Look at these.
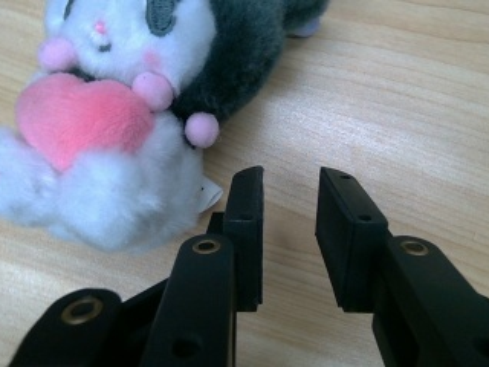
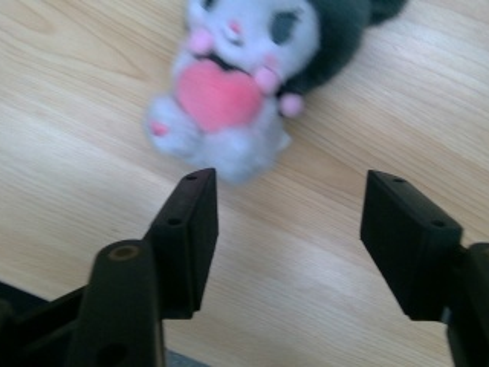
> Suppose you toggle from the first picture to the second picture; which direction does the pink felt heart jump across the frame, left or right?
right
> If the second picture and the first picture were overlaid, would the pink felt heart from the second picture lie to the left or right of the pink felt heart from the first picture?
right
